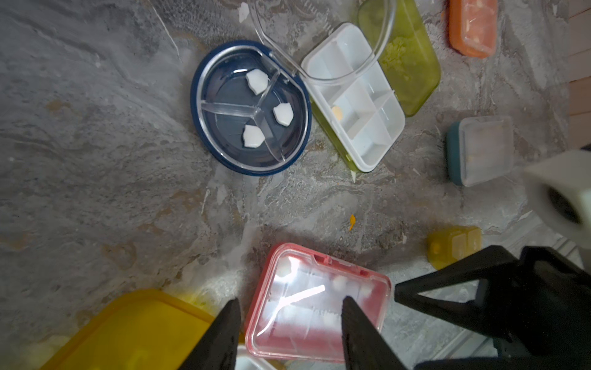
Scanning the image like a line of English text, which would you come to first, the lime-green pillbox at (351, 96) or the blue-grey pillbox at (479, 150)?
The lime-green pillbox.

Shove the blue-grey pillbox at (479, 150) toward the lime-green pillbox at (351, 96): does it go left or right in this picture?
Left.

